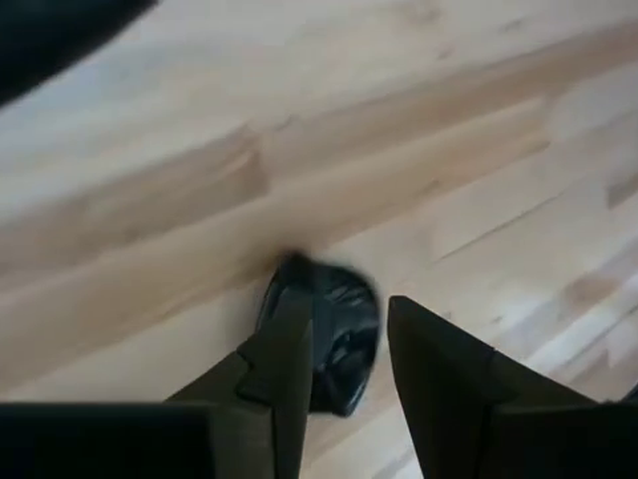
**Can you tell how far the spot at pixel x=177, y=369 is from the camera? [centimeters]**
About 23.2 cm.

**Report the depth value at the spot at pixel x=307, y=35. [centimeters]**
Around 24.5 cm.

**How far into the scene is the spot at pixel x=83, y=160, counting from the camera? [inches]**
Maybe 7.8 in.

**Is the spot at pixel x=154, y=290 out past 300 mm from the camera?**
No.

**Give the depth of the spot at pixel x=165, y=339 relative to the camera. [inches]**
It's 8.9 in away.

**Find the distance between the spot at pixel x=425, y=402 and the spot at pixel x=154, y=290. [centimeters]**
I'd say 17.5 cm.

